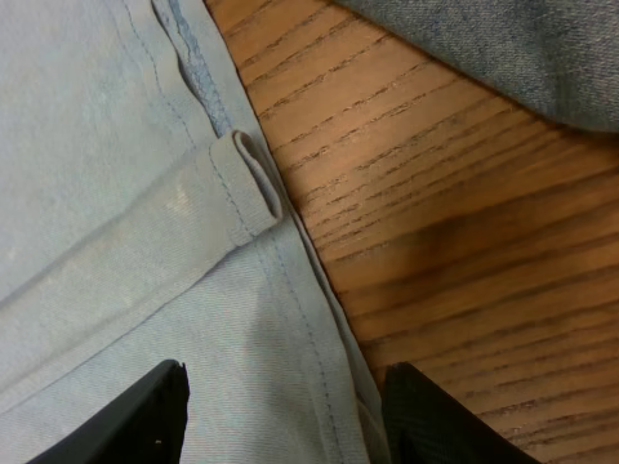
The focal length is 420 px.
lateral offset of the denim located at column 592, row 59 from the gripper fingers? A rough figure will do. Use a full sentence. For the fingers to line up with the denim located at column 592, row 59, the hand should shift 7 cm to the right.
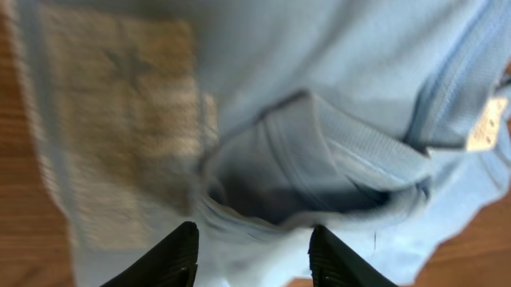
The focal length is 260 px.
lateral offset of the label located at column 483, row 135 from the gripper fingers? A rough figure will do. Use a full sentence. For the fingers to line up with the label located at column 483, row 135, the hand should shift 11 cm to the right.
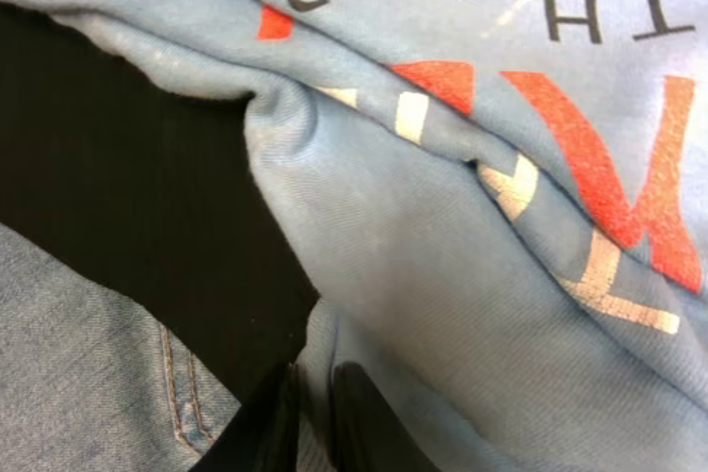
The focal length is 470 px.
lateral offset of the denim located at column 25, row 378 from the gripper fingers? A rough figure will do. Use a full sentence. For the fingers to line up with the denim located at column 25, row 378, the hand should shift 8 cm to the left.
